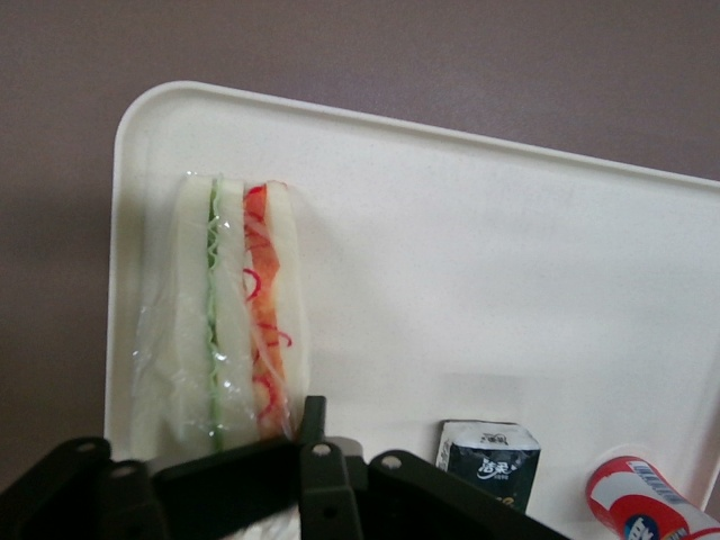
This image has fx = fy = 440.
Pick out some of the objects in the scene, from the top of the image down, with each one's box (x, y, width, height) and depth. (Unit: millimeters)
- white tray: [106, 82, 614, 457], 257 mm
- wrapped sandwich: [130, 174, 179, 285], 148 mm
- red white can: [586, 457, 134, 83], 263 mm

